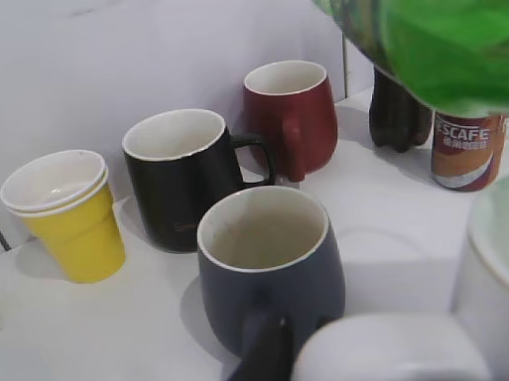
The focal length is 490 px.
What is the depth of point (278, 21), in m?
0.507
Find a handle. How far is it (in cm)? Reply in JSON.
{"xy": [244, 139], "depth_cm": 40.4}
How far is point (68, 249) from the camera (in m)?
0.362
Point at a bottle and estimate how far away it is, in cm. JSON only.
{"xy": [401, 121], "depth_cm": 47.7}
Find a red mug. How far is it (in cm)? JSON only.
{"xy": [288, 99], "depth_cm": 43.3}
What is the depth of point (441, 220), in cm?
40.7
